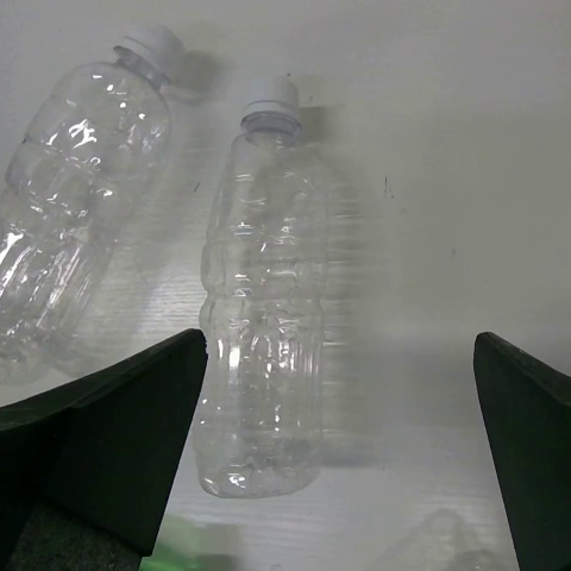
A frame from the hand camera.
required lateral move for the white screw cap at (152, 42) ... Left.
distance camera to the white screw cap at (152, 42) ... 0.252 m.
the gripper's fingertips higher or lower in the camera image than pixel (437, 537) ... Higher.
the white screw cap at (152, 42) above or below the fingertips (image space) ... Above.
